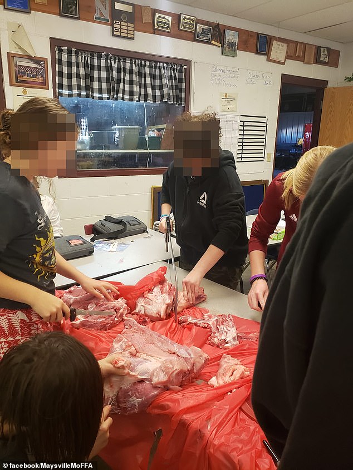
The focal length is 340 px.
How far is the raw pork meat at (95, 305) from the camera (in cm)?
160.3
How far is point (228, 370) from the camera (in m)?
1.199
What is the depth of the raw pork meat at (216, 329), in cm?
146.8
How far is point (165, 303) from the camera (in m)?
1.620
